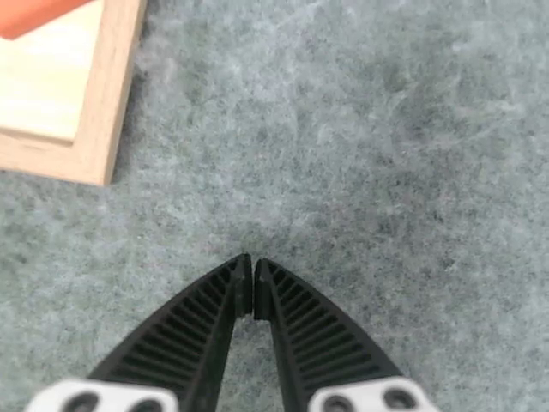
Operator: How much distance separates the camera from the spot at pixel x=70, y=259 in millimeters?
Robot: 128 millimetres
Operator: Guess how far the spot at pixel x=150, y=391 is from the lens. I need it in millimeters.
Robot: 72 millimetres
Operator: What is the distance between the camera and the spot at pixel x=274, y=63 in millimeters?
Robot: 141 millimetres
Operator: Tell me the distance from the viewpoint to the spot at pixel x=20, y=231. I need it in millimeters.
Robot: 126 millimetres
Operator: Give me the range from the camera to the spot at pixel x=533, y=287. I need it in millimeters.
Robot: 157 millimetres
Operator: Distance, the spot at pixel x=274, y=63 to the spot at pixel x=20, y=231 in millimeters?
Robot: 102 millimetres
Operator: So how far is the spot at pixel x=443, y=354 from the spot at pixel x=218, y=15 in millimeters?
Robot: 150 millimetres
